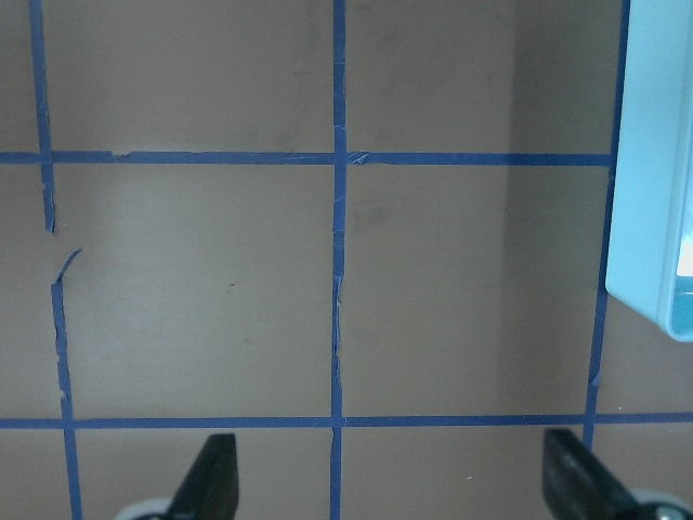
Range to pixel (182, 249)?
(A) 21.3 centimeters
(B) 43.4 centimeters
B

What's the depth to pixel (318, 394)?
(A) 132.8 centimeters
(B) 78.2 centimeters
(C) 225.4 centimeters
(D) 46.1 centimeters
D

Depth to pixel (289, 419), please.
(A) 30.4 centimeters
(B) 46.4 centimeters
B

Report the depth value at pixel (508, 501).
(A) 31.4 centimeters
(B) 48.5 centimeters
B

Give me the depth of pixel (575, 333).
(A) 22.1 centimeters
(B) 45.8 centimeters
B

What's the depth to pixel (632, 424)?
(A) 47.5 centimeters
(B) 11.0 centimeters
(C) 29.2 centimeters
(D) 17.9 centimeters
A

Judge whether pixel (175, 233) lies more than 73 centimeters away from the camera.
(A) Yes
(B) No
B

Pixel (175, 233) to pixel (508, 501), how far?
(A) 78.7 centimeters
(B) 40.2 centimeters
B

